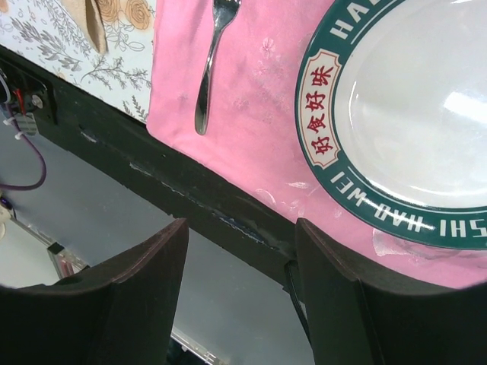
Operator: The fork handle located at (x=205, y=87) or the napkin located at (x=84, y=11) — which is the hand nearer to? Reply in plain English.
Robot: It's the fork handle that's closer.
Operator: Should you shift left or right to be lined up with the plate located at (x=391, y=89)? Reply in plain English.
Robot: Right!
Operator: How far in the gripper's pointing direction does the pink placemat located at (x=249, y=146) lie beyond the fingertips? Measure in cm. Reply in plain English.
Robot: 12.9 cm from the fingertips.
Operator: Along the approach axis only, how far from the fingertips to the plate located at (x=391, y=89)? Measure in cm. Reply in plain English.
Robot: 9.5 cm in the pointing direction.
